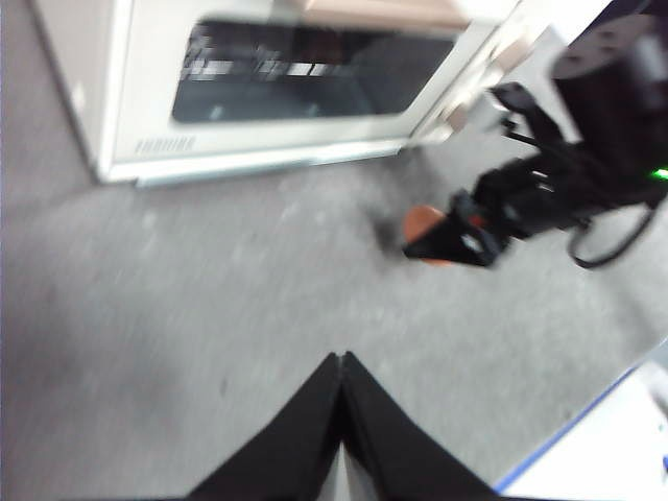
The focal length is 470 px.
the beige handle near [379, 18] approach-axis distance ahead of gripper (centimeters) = 20
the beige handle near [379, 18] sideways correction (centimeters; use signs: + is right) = 2
